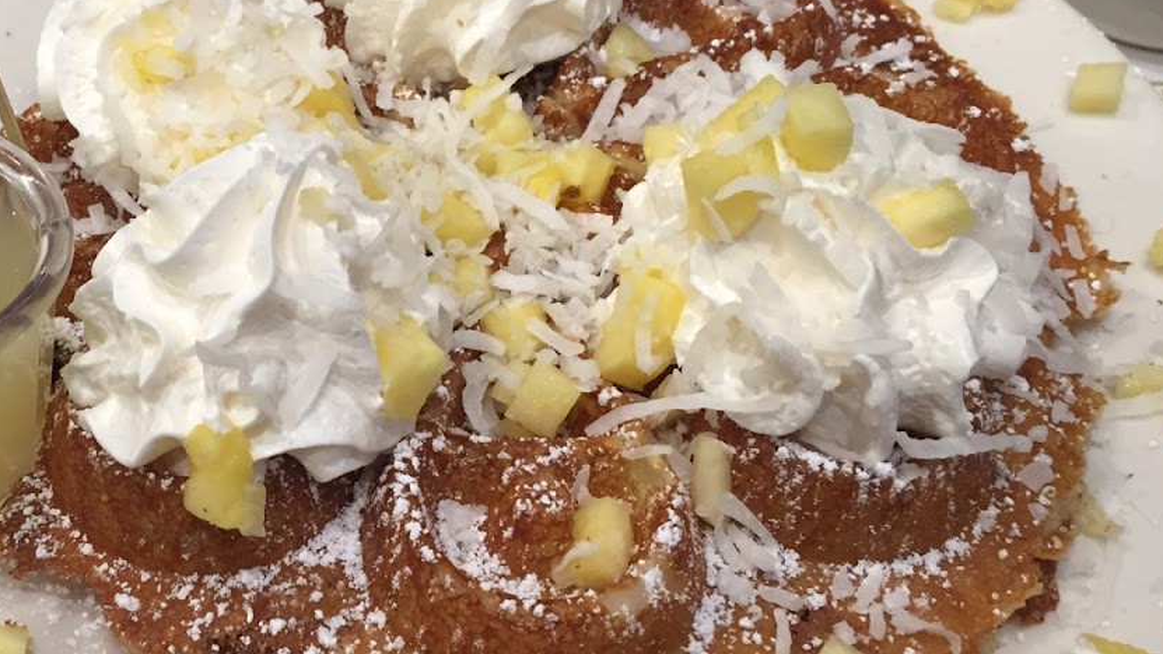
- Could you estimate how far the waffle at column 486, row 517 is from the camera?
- ~13.4 inches
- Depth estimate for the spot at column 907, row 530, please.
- ~13.5 inches
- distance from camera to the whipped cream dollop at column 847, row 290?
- ~13.4 inches
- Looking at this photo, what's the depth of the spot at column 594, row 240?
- ~14.7 inches
